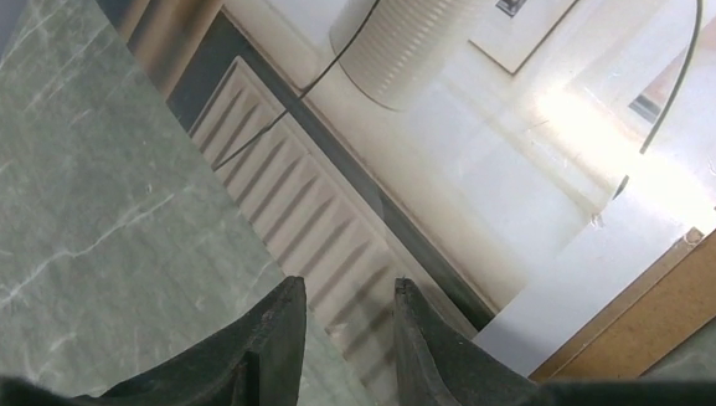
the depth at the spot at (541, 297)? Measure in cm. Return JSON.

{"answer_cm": 13.1}

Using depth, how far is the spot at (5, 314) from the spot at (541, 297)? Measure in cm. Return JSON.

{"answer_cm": 31.5}

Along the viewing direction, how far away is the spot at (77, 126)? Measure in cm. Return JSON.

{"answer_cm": 28.4}

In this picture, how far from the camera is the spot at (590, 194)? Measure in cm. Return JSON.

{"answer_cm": 12.6}

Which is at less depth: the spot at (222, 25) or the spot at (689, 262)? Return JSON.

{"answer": "spot at (689, 262)"}

